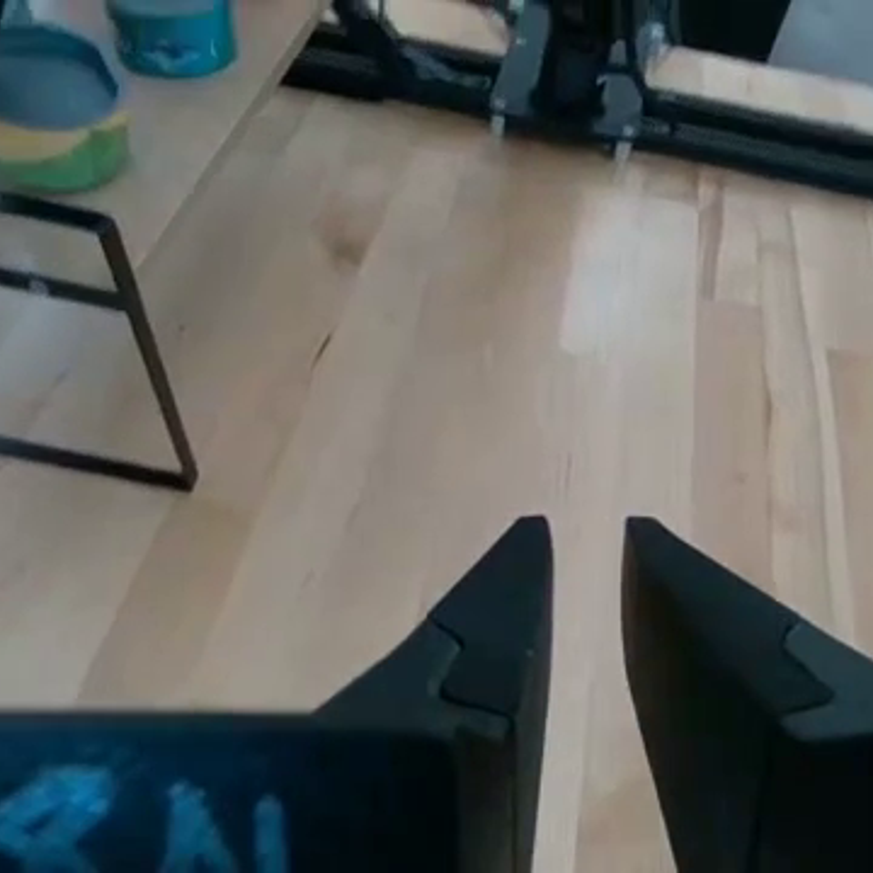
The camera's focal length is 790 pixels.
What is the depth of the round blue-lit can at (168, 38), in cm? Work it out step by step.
Physical span ≈ 5.6 cm
Endpoints: (117, 38), (234, 38)
Span in pixels = 234 - 117 = 117 px
Distance from the camera = focal length · physical span / span in pixels = 790 · 5.6 / 117 = 37.8 cm
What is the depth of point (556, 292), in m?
0.555
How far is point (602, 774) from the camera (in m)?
0.363
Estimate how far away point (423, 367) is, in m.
0.500
